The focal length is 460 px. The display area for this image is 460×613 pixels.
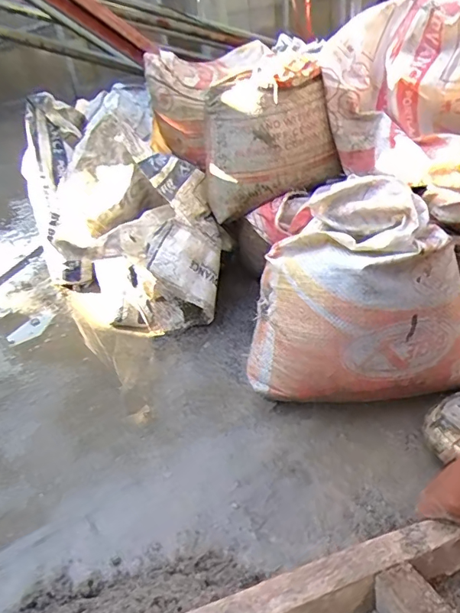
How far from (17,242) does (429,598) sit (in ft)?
4.67

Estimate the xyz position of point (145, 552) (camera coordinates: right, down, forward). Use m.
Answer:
(-0.105, 0.308, 0.571)

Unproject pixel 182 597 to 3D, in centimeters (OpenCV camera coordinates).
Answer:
(-5.0, 30.6, 48.1)

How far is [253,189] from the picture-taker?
33.57 inches

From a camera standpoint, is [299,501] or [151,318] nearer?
[299,501]

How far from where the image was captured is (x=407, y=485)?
2.001 feet

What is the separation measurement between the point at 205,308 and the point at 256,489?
37.9 centimetres

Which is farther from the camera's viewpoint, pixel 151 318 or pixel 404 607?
pixel 151 318

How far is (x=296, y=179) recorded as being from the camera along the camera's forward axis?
838mm

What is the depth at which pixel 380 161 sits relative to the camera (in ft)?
2.46

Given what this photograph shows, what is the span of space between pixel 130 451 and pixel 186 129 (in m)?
0.75

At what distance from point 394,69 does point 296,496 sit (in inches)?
26.67

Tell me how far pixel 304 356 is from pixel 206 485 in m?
0.23

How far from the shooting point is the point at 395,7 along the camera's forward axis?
75.2cm

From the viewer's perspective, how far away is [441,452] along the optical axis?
0.61 m

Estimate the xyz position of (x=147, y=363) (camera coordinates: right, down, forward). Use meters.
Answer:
(-0.161, 0.111, 0.896)

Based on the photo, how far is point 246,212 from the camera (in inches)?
35.24

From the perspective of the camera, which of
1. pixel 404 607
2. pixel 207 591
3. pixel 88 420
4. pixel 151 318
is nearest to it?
pixel 404 607

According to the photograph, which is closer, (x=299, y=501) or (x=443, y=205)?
(x=299, y=501)

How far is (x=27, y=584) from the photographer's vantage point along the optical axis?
556 millimetres

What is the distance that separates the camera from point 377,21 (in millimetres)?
761

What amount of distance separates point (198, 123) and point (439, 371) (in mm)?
765

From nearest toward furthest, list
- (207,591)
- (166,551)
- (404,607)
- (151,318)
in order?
(404,607)
(207,591)
(166,551)
(151,318)
